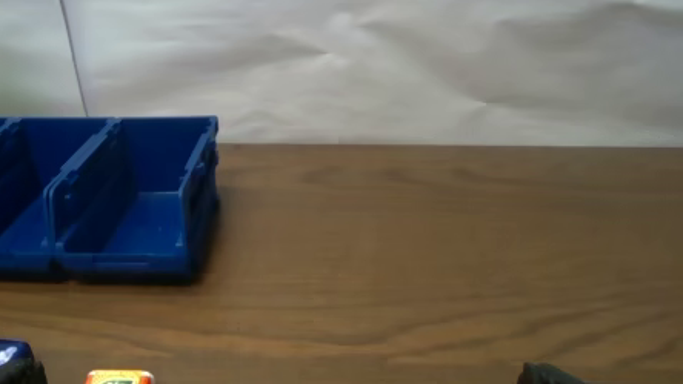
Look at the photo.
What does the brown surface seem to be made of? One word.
Wood

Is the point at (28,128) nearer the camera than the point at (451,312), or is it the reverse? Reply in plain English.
Comparing the point at (28,128) and the point at (451,312), the smaller distance from the camera belongs to the point at (451,312).

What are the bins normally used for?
Storing and sorting small items

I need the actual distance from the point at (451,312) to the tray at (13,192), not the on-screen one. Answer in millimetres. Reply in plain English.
Straight-line distance, the point at (451,312) to the tray at (13,192): 391 mm.

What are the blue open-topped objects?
Storage bins

